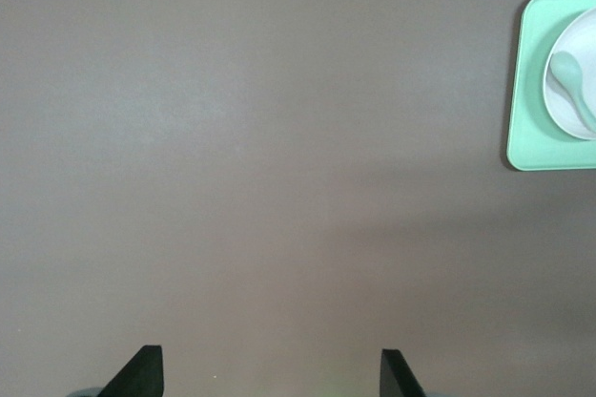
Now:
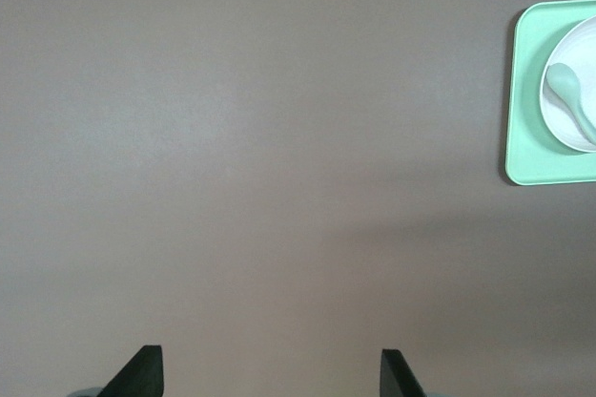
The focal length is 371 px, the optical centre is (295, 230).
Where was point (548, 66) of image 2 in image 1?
[552, 54]
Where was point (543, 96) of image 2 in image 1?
[546, 84]
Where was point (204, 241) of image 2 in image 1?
[211, 219]
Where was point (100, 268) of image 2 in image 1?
[107, 244]
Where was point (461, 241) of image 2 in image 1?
[461, 224]
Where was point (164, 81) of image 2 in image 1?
[175, 58]
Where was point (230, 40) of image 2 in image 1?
[242, 18]
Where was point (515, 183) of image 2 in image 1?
[516, 169]
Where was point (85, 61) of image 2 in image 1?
[96, 35]
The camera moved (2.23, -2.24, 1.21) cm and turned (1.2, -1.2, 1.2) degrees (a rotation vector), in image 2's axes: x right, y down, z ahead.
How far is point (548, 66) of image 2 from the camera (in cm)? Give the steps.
In image 1: (552, 54)
Lens distortion: small
Corrected for the turn = (552, 54) rotated by (-1.2, 1.2, -1.2) degrees = (557, 55)
Shift in y = 55 - 66 = -11 px
Pixels from centre = 55 - 230 = -175 px
Depth = (focal length × move down - pixels from centre × move ahead) / shift = (371 × (-2.24) - (-175) × 1.21) / (-11) = (-831.04 - (-211.75)) / (-11) = -619.29 / (-11) = 56.3 cm
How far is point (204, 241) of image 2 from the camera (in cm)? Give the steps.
In image 1: (211, 219)
Lens distortion: small
Corrected for the turn = (211, 219) rotated by (-1.2, 1.2, -1.2) degrees = (219, 228)
Shift in x = 219 - 204 = 15 px
Pixels from centre = 219 - 295 = -76 px
Depth = (focal length × move right - pixels from centre × move ahead) / shift = (371 × 2.23 - (-76) × 1.21) / 15 = (827.33 - (-91.96)) / 15 = 919.29 / 15 = 61.3 cm
